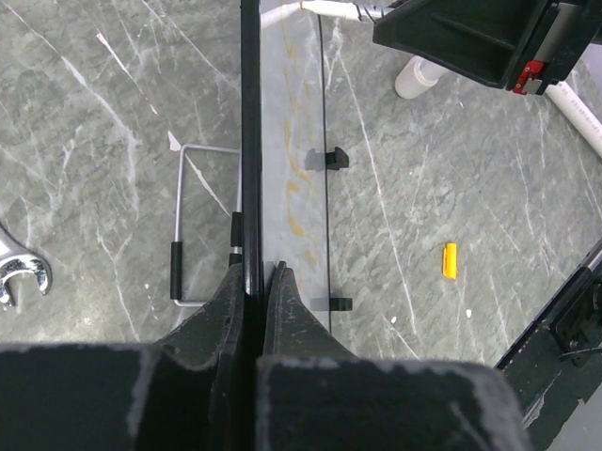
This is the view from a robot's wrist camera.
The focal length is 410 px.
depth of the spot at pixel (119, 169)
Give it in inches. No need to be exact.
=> About 14 inches
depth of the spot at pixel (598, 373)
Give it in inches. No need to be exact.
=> About 22 inches
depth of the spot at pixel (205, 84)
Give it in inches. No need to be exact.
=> About 16 inches
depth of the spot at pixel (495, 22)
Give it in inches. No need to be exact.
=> About 8 inches
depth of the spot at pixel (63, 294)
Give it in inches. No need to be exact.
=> About 13 inches
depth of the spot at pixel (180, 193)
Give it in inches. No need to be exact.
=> About 15 inches
